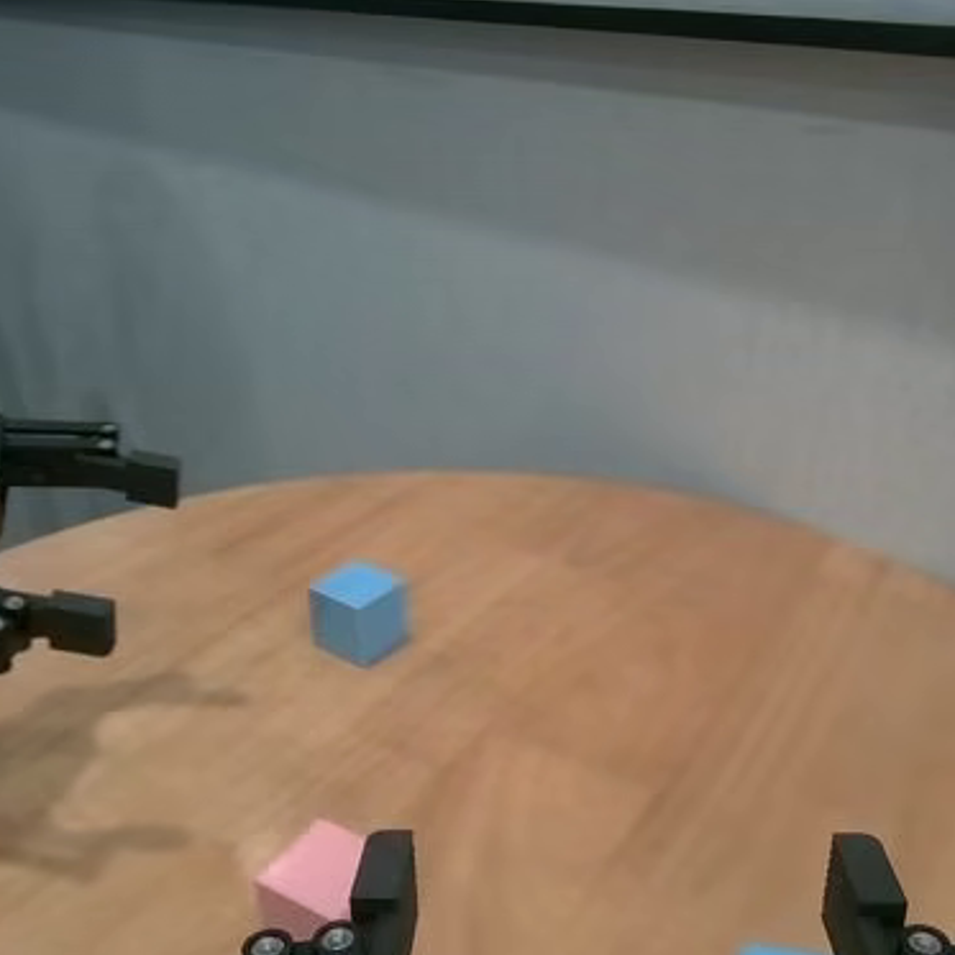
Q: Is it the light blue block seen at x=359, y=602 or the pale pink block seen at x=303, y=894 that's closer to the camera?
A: pale pink block
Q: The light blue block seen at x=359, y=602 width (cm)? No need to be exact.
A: 4
